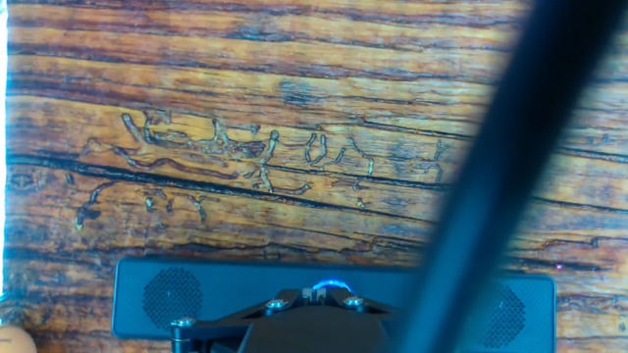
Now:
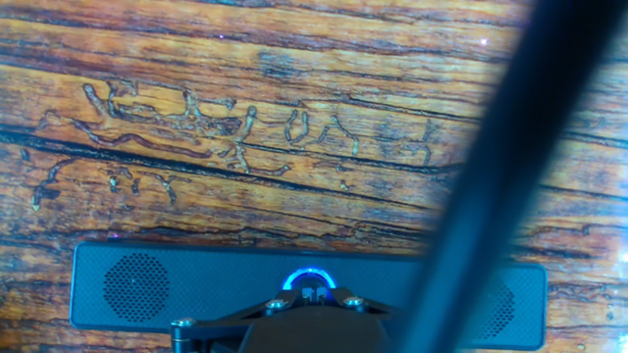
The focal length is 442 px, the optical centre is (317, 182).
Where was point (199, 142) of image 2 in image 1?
[227, 165]
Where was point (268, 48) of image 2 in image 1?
[288, 78]
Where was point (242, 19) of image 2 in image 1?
[265, 52]
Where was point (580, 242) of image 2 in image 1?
[590, 255]
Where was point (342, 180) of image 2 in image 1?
[359, 198]
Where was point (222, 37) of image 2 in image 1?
[246, 69]
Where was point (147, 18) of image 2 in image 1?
[179, 53]
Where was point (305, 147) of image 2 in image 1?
[324, 167]
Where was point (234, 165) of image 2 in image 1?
[258, 185]
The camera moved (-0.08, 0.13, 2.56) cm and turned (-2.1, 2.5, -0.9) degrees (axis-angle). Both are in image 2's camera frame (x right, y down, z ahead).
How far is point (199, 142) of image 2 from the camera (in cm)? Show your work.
Match in image 1: (227, 165)
Lens distortion: small
With the camera's turn undone = (227, 165) rotated by (2.1, -2.5, 0.9) degrees = (207, 147)
Shift in x = 207 - 199 = 8 px, too small to triangulate
Estimated depth ≈ 34.4 cm
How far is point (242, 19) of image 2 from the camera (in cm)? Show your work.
Match in image 1: (265, 52)
Lens distortion: small
With the camera's turn undone = (265, 52) rotated by (2.1, -2.5, 0.9) degrees = (247, 32)
Shift in y = 32 - 19 = 13 px
Pixels from centre = 32 - 182 = -150 px
Depth = (focal length × move down - pixels from centre × move ahead) / shift = (442 × 0.13 - (-150) × 2.56) / 13 = (57.46 - (-384)) / 13 = 441.46 / 13 = 34.0 cm
